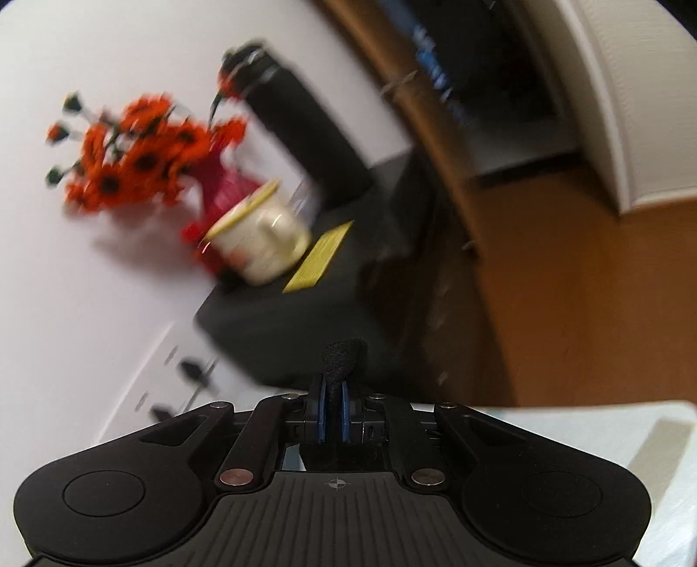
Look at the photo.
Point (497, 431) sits 7.4 cm from the camera.
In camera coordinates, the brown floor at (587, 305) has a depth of 94.4 cm.
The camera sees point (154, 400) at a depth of 38.4 cm.
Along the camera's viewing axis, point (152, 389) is 38.5 cm out.
